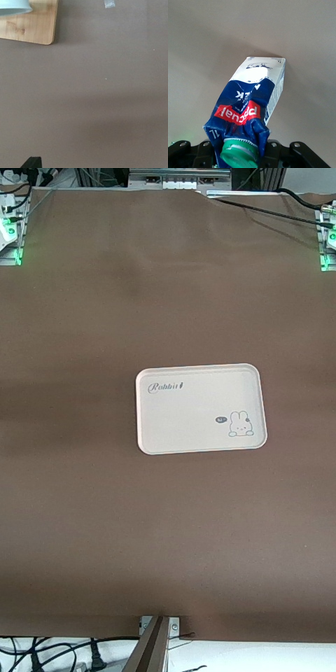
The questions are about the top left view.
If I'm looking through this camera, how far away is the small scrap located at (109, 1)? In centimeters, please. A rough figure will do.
56
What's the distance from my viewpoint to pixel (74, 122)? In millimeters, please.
626
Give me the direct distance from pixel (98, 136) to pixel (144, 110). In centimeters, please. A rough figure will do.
14
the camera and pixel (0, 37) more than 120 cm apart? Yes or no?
no
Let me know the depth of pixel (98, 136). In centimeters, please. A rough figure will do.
62
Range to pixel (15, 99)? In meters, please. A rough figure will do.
0.64
